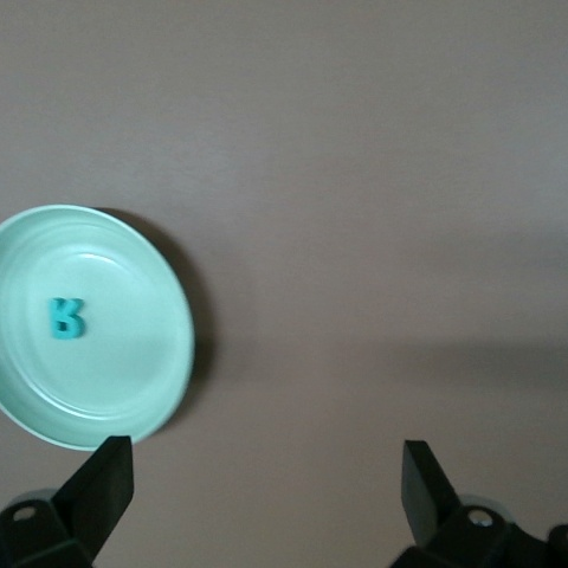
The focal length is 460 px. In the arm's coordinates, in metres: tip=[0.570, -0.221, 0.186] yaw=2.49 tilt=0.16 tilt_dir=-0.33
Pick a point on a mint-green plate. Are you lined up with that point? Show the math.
Mint-green plate: pixel (141, 379)
Spot straight below the gripper: (322, 335)
Gap right in the image ~ -0.149 m
Gap up in the image ~ -0.038 m
Image right, in the arm's axes = (cos(yaw), sin(yaw)) = (cos(2.49), sin(2.49)) = (-0.795, 0.606)
Image up, in the arm's axes = (-sin(yaw), cos(yaw)) = (-0.606, -0.795)
Move = gap right * image right + gap up * image up = -0.149 * (-0.795, 0.606) + (-0.038) * (-0.606, -0.795) = (0.141, -0.060) m
Goal = tip + move = (0.570, -0.221) + (0.141, -0.060) = (0.711, -0.281) m
Length of the move = sqrt(0.141**2 + (-0.060)**2) = 0.153 m
Lined up (within 0.02 m)? 0.153 >= 0.02, so no
